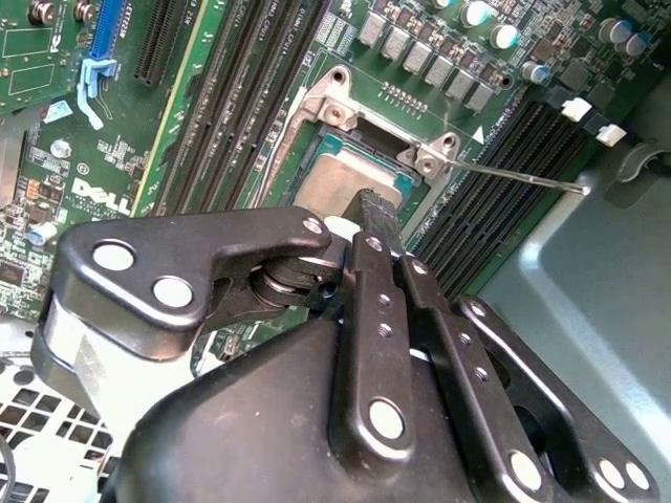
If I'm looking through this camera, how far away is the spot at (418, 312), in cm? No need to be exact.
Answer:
11 cm.
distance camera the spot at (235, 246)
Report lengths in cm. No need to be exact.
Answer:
9 cm.
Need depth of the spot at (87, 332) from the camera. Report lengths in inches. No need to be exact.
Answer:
3 in.
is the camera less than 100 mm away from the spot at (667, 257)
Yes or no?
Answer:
No.
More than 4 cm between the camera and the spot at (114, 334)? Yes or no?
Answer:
Yes.
